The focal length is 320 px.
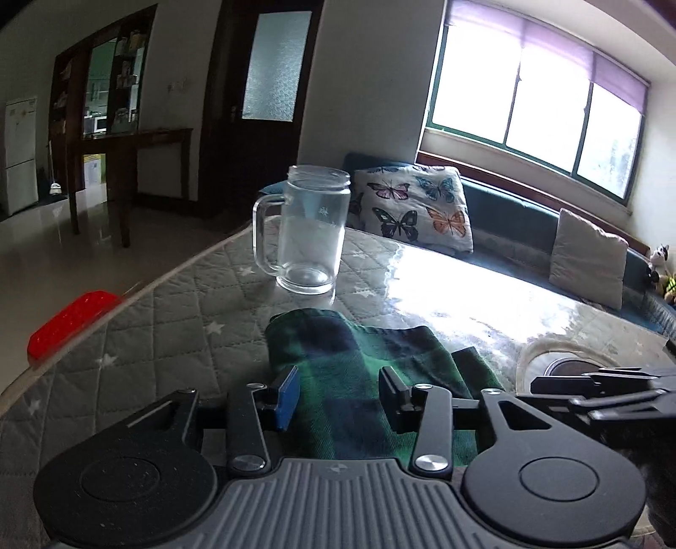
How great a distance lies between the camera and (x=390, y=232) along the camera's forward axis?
1.494m

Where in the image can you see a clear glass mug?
(309,230)

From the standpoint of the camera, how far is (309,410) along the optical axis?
18.8 centimetres

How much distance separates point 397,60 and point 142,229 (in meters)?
2.279

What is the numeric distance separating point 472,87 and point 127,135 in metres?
2.715

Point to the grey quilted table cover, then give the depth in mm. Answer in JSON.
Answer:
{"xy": [178, 313], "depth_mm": 311}

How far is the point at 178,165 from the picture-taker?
225.6 centimetres

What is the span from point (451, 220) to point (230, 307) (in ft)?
4.763

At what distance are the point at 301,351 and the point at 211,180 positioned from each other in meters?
2.591

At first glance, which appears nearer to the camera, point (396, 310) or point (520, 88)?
point (396, 310)

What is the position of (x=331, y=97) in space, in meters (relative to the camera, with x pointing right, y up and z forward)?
(-0.055, 1.319, 1.766)

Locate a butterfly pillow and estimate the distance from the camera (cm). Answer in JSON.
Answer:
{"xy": [416, 207], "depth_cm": 152.6}

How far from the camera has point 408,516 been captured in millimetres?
45

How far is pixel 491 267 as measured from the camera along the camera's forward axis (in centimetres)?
153.0

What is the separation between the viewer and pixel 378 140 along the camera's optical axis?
183.6 cm

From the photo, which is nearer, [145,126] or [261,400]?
[261,400]

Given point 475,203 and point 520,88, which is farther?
point 520,88

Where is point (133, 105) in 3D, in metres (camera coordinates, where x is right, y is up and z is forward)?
(-2.090, 1.947, 2.220)

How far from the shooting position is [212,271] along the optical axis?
1.298 feet

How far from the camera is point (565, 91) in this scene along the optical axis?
1.729 m
